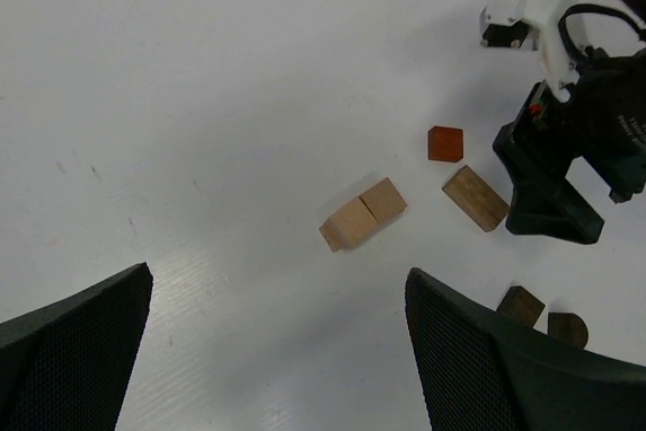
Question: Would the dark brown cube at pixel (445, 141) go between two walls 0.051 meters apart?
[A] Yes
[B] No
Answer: A

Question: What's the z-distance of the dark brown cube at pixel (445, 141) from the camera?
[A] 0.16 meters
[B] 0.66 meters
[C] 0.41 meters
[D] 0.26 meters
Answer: C

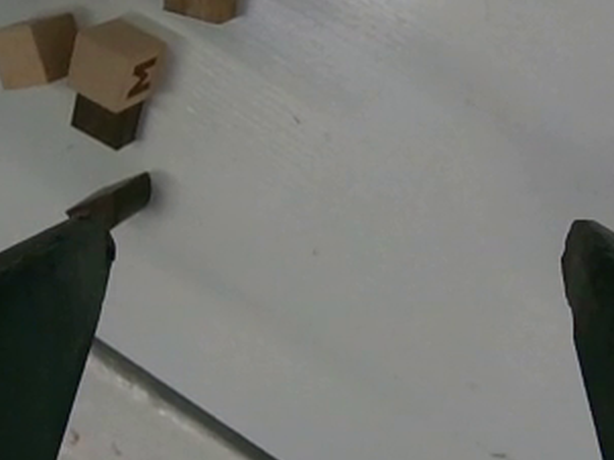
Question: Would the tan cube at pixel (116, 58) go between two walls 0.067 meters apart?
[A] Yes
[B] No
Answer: A

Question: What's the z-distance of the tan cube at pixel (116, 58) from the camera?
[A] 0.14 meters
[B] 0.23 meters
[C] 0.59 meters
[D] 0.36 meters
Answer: D

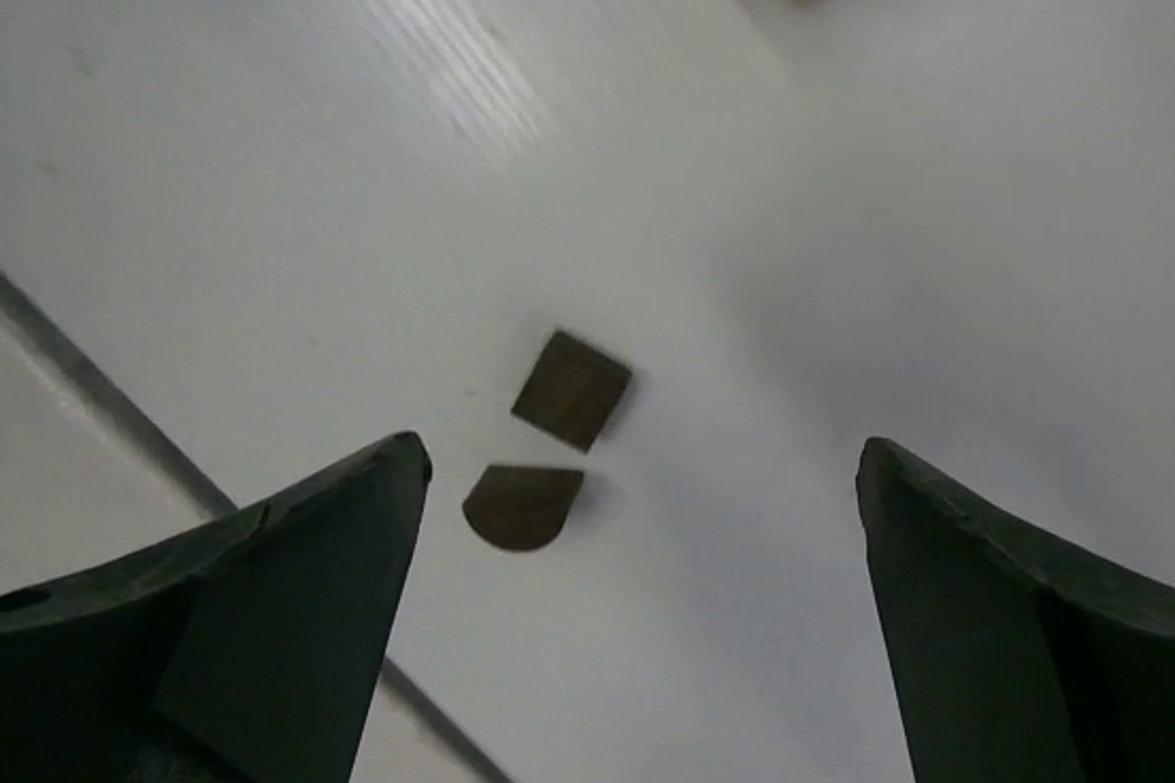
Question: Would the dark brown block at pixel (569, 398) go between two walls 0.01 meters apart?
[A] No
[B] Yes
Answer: A

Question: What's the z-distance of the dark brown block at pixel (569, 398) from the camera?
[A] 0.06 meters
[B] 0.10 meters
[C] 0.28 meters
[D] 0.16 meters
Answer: C

